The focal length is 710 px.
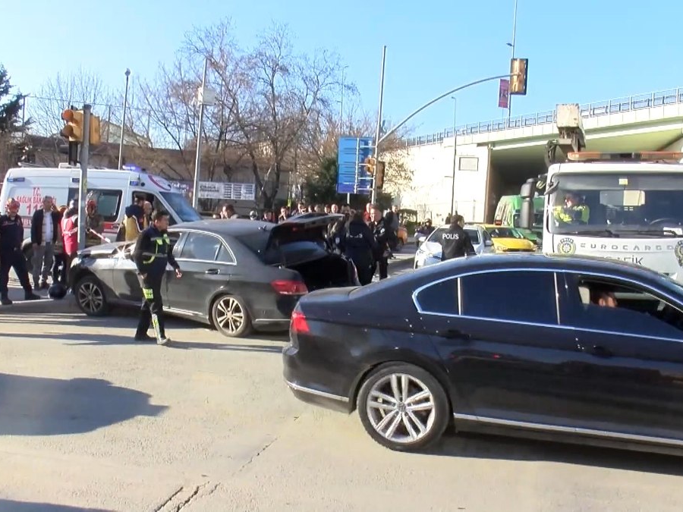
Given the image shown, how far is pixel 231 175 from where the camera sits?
39994 mm

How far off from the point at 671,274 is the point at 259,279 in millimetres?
5521

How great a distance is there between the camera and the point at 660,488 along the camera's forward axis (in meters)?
4.58

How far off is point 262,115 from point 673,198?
28494 millimetres

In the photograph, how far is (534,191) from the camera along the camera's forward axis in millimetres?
11235

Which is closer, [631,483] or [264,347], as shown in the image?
[631,483]

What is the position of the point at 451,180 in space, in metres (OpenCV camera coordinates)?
(8.93, -6.18, 57.82)

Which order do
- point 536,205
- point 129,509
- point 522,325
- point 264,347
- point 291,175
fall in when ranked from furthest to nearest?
point 291,175 > point 536,205 > point 264,347 > point 522,325 > point 129,509

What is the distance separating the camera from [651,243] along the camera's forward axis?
9.54m

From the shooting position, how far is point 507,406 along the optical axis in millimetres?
4937

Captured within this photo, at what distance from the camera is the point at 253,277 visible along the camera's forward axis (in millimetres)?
8928

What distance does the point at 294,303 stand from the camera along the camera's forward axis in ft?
28.9

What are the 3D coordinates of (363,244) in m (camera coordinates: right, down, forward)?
(0.38, -0.19, 11.96)

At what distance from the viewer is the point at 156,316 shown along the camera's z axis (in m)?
8.60

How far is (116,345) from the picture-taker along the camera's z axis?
855cm

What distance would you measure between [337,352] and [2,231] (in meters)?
7.73

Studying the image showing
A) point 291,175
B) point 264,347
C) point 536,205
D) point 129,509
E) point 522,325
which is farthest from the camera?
point 291,175

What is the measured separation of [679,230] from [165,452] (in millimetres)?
7694

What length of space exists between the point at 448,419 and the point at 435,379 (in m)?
0.30

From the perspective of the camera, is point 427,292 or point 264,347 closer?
point 427,292

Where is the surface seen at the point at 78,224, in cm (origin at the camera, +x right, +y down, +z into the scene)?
(-451, -53, 1230)

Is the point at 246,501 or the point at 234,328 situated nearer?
the point at 246,501

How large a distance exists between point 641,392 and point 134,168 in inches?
584
